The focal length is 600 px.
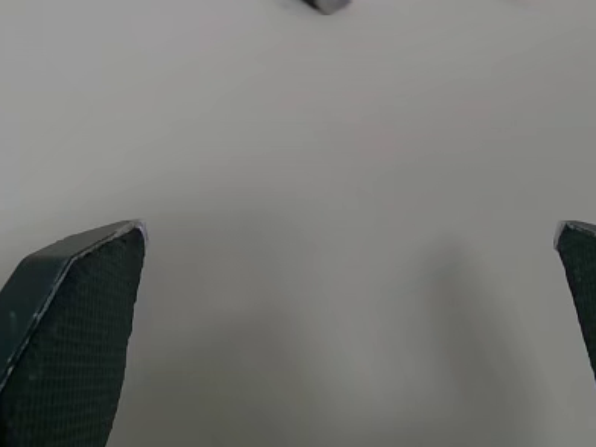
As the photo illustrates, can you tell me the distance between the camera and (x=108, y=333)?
0.083 m

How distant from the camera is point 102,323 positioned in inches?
3.17

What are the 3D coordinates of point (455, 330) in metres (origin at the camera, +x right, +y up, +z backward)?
(0.033, -0.022, -0.128)

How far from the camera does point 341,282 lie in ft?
0.447

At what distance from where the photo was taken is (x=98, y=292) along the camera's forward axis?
3.17 inches

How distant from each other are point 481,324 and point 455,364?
0.034ft

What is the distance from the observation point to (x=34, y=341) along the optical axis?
63 millimetres

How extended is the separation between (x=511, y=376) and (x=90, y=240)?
0.083m

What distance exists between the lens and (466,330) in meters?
0.127

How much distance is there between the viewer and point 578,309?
95 mm

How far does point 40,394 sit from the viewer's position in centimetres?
6.4

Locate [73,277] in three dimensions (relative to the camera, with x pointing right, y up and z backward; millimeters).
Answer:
(-28, -7, -74)

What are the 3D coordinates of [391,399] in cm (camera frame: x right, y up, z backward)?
(1.9, -3.5, -12.1)

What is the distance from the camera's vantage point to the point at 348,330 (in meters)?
0.130
